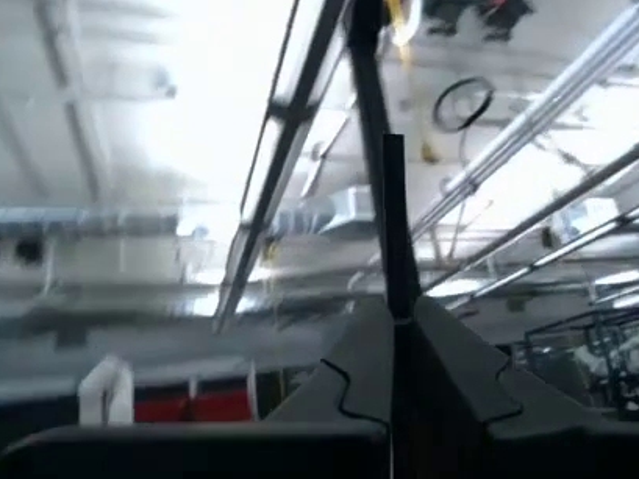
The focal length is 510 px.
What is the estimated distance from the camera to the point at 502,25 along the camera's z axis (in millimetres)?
2640

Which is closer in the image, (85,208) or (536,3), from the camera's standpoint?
(536,3)

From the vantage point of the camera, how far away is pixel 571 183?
4.089m

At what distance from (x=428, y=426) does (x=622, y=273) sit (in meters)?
5.834

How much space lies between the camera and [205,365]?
4.976 meters

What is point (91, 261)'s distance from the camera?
173.03 inches

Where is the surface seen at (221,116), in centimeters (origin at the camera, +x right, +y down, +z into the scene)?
(-59.2, -75.2, 312.6)

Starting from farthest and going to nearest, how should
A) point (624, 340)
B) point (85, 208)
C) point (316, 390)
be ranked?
point (624, 340), point (85, 208), point (316, 390)

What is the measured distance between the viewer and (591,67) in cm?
283.3

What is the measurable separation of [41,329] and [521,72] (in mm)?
4674

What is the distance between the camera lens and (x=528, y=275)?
5311mm

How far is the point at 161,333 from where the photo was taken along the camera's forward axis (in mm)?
5094

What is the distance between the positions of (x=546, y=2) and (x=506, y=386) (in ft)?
9.831

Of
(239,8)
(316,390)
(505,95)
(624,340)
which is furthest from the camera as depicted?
(624,340)

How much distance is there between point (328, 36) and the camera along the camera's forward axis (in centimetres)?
165.2

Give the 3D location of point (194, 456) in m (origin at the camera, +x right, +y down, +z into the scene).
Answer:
(-0.009, 0.015, 0.036)

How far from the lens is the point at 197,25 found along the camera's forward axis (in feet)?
8.384

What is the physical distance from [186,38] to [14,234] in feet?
7.709

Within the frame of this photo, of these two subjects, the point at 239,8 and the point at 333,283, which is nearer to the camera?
the point at 239,8

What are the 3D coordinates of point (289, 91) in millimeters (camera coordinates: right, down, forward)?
(-108, -557, 1907)

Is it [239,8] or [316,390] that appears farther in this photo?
[239,8]

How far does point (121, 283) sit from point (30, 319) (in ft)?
3.002

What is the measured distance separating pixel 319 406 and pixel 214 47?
9.380 ft
